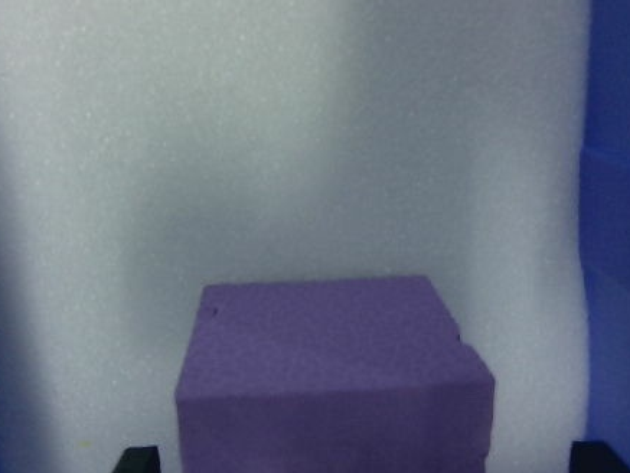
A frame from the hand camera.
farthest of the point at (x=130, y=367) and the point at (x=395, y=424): The point at (x=130, y=367).
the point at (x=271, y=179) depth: 177 millimetres.
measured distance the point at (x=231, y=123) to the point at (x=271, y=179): 18 millimetres.
